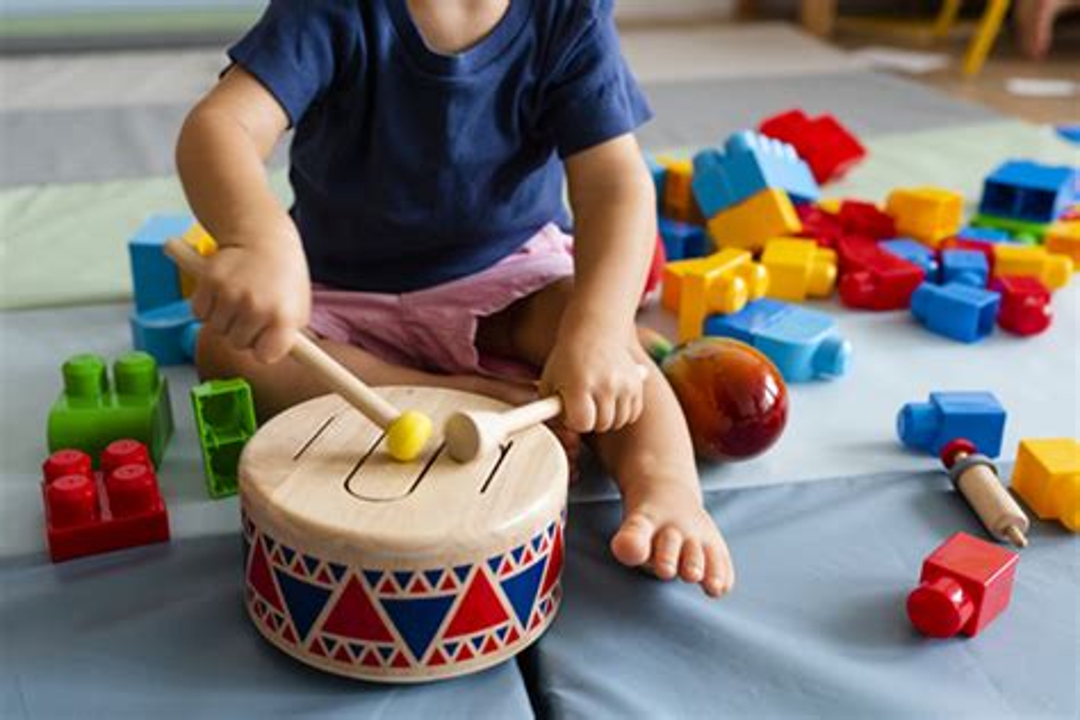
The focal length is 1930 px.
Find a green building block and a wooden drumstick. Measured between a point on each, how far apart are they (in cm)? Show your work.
Green building block: at (112, 406), depth ≈ 108.6 cm
Wooden drumstick: at (336, 377), depth ≈ 93.1 cm
Offset in the image plane ≈ 14.3 cm
Depth offset = 108.6 − 93.1 = 15.5 cm
Distance = √(offset in the image plane² + depth offset²) = √(14.3² + 15.5²) = 21.1 cm
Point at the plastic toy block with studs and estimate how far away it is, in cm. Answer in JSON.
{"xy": [789, 338], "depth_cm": 121.1}
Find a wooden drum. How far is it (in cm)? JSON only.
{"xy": [399, 543], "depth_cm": 87.6}
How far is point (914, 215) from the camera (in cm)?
144.2
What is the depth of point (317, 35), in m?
1.041
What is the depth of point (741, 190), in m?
1.384
